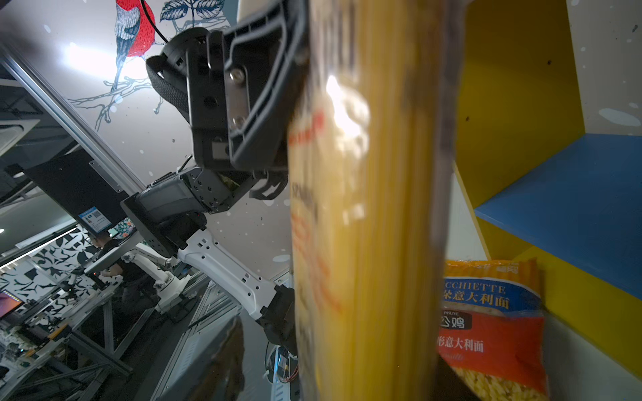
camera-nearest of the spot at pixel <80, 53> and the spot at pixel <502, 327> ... spot at pixel <502, 327>
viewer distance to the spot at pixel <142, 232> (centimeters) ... 38.3
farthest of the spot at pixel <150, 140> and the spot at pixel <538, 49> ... spot at pixel <150, 140>
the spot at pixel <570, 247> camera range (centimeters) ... 24.1
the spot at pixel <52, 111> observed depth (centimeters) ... 56.6
